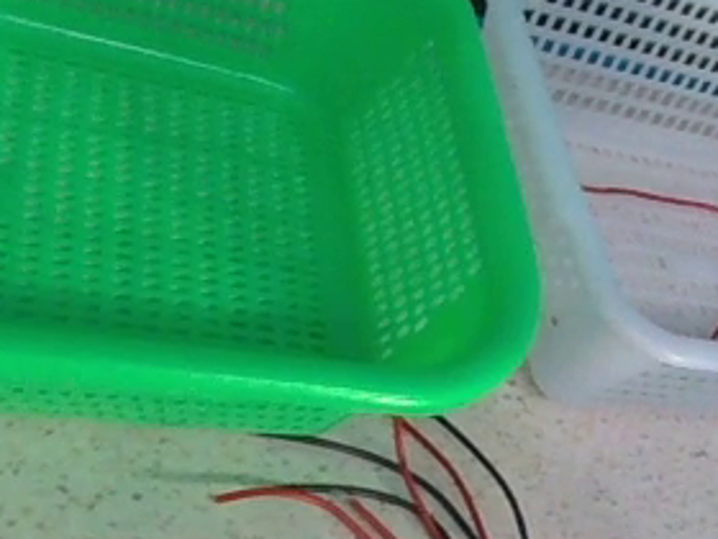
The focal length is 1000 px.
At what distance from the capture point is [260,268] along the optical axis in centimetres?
44.1

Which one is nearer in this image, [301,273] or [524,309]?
[524,309]

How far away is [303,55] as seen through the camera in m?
0.498

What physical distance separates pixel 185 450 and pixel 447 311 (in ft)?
0.369

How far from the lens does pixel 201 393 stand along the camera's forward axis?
29.4 cm

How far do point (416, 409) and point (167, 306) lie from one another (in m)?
0.137

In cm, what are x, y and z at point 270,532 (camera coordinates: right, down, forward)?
(-3.3, 9.9, 37.5)

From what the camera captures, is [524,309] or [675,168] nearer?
[524,309]

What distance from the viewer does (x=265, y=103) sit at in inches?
19.81

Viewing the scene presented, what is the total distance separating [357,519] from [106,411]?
4.24 inches

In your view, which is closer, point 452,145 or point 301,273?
point 452,145

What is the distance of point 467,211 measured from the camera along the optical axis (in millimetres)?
395

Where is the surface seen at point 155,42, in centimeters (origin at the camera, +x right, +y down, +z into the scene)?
(-9.4, -10.5, 48.4)

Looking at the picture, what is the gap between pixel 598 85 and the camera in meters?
0.583

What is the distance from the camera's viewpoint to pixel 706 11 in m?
0.562

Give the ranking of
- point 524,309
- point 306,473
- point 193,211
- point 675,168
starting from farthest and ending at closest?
1. point 675,168
2. point 193,211
3. point 306,473
4. point 524,309

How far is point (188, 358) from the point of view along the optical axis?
0.290m

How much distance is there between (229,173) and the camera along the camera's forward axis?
0.467 m

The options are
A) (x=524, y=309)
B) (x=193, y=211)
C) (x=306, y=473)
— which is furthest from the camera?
(x=193, y=211)

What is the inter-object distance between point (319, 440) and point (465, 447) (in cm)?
6.8

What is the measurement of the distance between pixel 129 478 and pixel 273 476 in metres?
0.054

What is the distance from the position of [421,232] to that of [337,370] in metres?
0.127

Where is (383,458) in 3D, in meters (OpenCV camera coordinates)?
(0.011, 0.079, 0.413)
